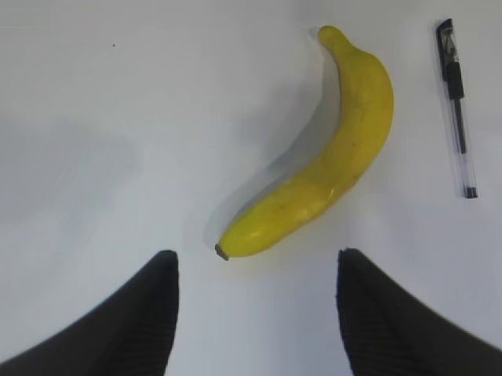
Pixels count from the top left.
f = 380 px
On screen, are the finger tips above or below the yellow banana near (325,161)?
below
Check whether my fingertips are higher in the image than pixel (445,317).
yes
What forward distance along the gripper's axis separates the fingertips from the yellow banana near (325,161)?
16 centimeters
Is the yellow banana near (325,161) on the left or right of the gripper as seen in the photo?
right
